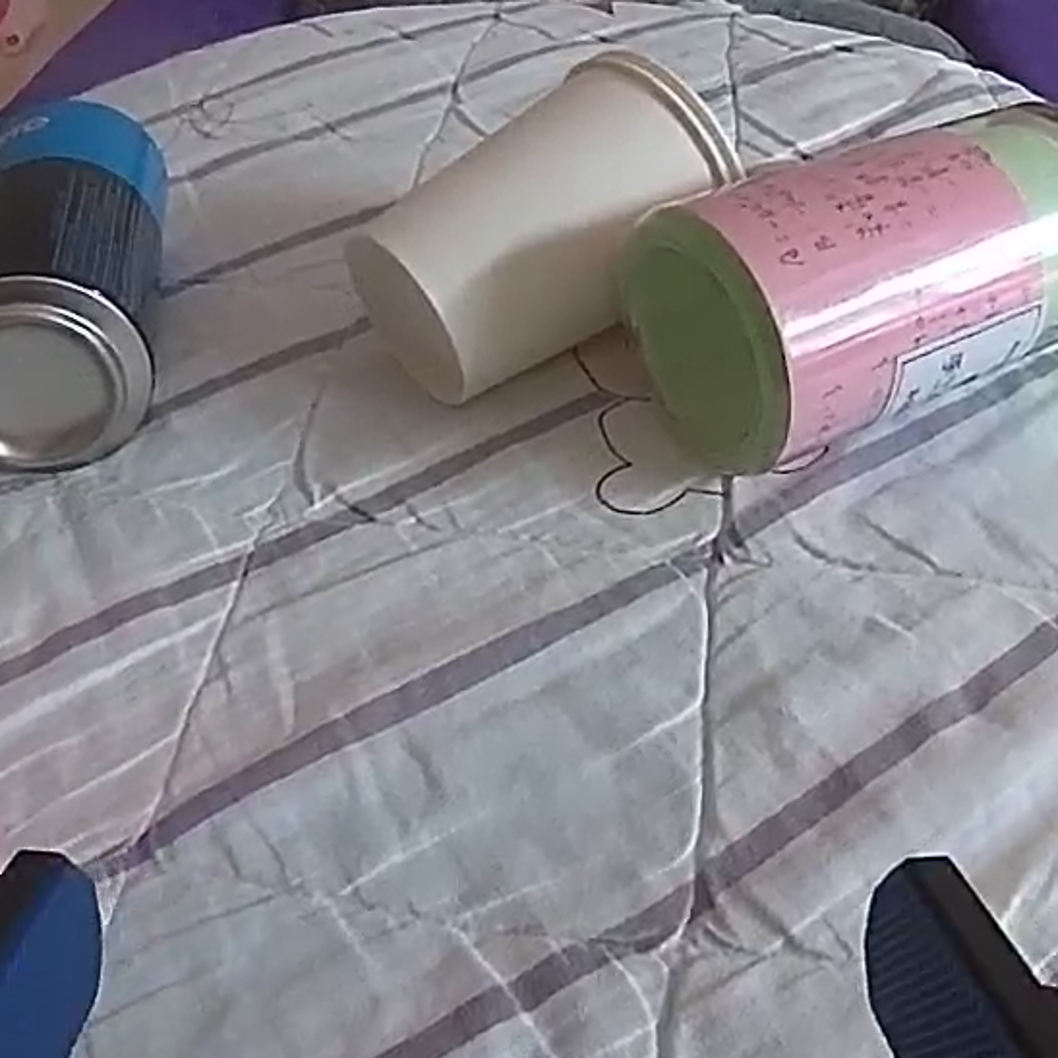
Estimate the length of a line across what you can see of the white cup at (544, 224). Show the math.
Real size ≈ 6.1 cm
Edges: (481, 139), (616, 321)
Size in the image = √((616 - 481)² + (321 - 139)²) = 227 px
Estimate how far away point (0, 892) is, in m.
0.10
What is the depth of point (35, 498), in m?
0.31
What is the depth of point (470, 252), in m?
0.29
